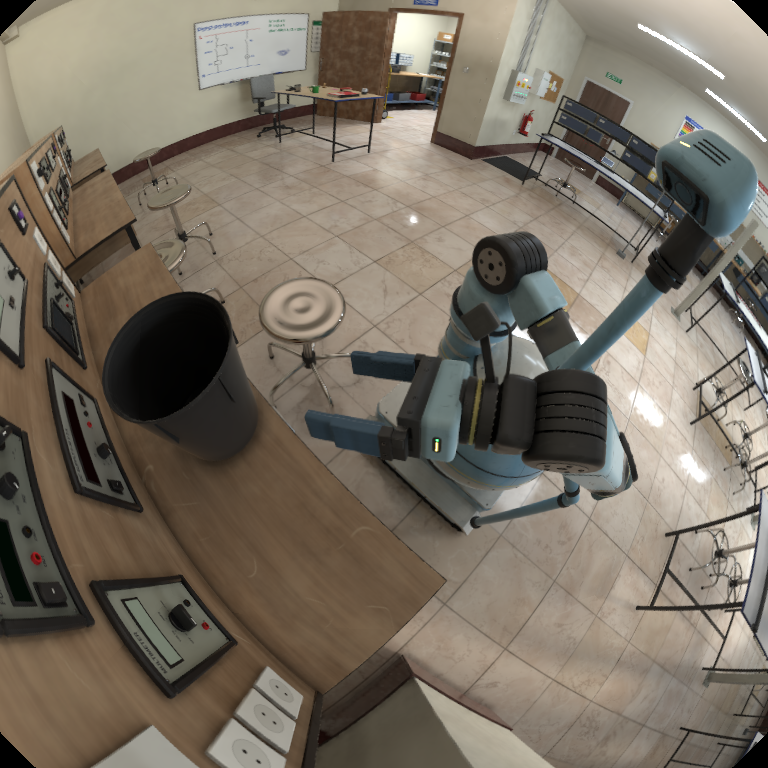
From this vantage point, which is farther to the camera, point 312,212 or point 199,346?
point 312,212

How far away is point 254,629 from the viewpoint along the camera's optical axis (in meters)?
0.43

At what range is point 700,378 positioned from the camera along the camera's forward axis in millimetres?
2073

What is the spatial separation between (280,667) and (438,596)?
3.081 ft

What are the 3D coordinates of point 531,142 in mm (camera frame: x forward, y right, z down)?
(4235, 2814, -4607)

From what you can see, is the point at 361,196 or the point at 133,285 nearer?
the point at 133,285

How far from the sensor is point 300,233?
2.13 meters

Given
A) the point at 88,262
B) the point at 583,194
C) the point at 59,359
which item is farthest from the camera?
the point at 583,194

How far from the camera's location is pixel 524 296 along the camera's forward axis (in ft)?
1.91

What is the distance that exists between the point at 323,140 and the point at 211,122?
1.92 meters

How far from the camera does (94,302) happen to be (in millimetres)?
732

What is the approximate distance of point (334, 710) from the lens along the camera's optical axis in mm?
794

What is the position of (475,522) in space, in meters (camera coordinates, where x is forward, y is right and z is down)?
(1.072, 0.347, 0.525)

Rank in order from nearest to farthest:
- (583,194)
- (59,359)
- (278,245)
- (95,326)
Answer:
1. (59,359)
2. (95,326)
3. (278,245)
4. (583,194)

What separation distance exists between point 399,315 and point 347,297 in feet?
1.11

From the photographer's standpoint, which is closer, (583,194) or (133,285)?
(133,285)

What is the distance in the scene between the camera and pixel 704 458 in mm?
1612

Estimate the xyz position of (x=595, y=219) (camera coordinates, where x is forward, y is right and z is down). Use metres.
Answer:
(3.264, 2.978, -2.316)

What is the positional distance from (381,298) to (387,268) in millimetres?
298

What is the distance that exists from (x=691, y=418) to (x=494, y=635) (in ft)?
8.15

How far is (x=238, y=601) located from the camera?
0.45m

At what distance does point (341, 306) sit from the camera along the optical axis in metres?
1.11

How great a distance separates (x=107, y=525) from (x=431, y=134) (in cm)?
574.1
